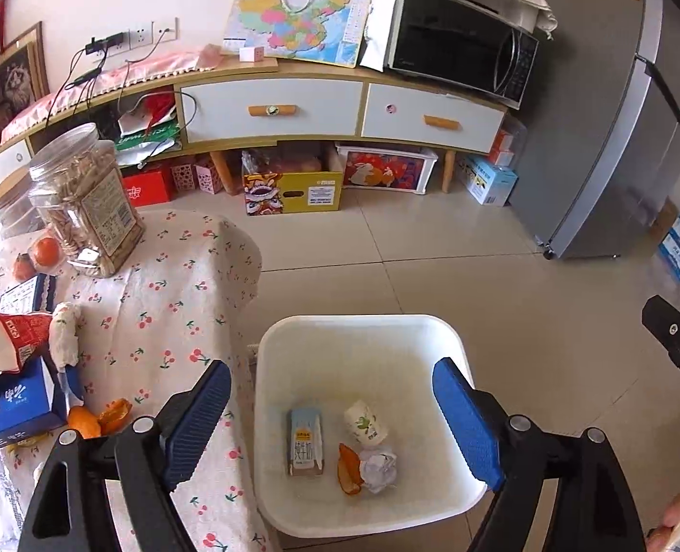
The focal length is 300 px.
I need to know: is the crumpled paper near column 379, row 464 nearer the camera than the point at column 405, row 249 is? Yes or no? yes
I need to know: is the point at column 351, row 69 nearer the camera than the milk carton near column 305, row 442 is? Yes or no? no
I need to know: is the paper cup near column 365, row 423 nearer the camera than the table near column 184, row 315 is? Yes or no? no
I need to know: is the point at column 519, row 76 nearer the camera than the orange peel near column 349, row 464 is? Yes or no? no
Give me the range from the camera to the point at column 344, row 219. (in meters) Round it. about 0.85 m
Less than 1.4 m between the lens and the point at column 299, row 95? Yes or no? yes
